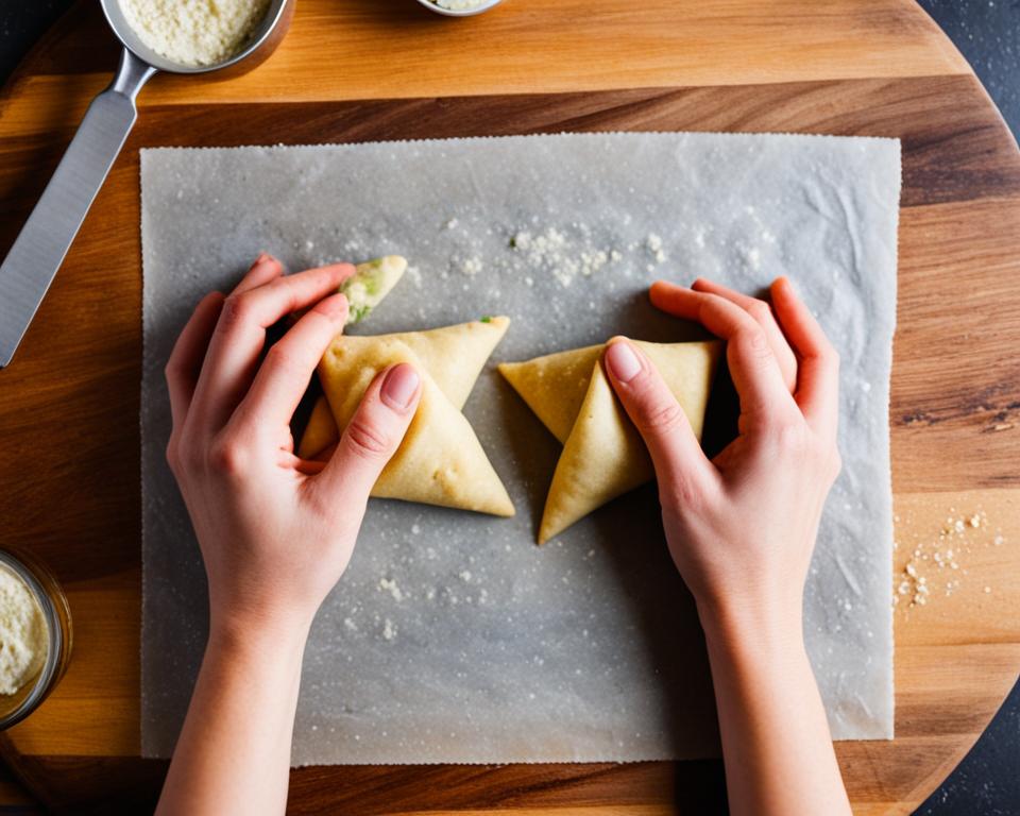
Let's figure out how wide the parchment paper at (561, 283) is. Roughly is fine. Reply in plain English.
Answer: 35 centimetres, roughly.
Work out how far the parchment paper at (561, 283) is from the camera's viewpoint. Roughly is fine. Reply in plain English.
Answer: 55 centimetres, roughly.
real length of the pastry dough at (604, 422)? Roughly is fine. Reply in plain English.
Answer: About 11 centimetres.
